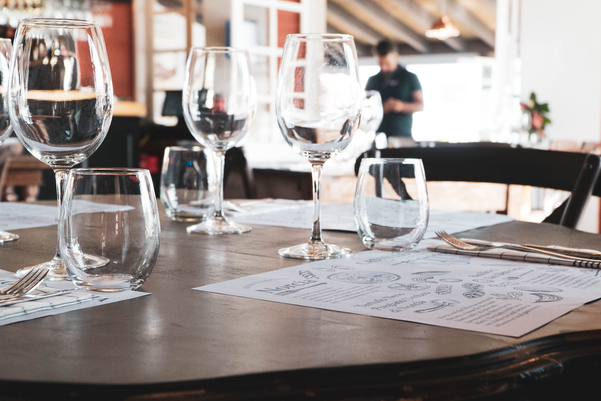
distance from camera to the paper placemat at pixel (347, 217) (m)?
1.24 metres.
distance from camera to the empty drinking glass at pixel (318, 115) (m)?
0.94 metres.
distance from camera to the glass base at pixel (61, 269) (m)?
0.84 metres.
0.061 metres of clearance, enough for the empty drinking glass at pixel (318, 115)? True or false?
False.
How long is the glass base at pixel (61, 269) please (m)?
0.08 metres.
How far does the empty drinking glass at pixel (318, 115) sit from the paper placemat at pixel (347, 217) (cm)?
32 centimetres.
